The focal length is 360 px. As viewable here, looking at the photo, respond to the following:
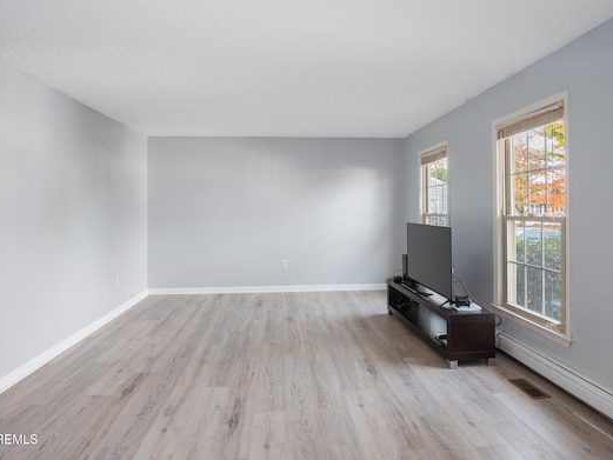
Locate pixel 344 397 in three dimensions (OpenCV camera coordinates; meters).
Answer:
(0.25, 1.11, 2.41)

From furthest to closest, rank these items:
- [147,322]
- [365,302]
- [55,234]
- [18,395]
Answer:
1. [365,302]
2. [147,322]
3. [55,234]
4. [18,395]

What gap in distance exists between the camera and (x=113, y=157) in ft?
14.4

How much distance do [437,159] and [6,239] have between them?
439 centimetres

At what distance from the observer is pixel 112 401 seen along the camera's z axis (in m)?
2.37

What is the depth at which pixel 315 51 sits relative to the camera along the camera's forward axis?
8.29ft

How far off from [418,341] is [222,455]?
2203 mm

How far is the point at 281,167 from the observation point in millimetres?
5588

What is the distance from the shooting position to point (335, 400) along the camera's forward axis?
2.36 m

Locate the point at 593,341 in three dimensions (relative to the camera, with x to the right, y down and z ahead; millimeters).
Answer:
(1791, 697, 2250)

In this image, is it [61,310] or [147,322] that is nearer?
[61,310]

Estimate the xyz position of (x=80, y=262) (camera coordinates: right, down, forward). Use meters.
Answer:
(-2.23, 0.33, 3.60)

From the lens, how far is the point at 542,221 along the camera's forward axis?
2.72 meters

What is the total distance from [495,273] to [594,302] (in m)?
0.98

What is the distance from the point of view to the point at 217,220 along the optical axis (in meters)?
5.54

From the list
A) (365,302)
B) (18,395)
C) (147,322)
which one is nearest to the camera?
(18,395)

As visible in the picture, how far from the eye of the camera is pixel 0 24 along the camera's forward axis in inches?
84.0

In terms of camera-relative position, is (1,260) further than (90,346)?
No

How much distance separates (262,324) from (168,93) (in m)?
2.55

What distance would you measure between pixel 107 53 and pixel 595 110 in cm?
322

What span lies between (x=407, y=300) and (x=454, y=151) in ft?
5.76

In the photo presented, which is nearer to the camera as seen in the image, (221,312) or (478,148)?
(478,148)

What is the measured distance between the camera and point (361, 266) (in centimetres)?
571
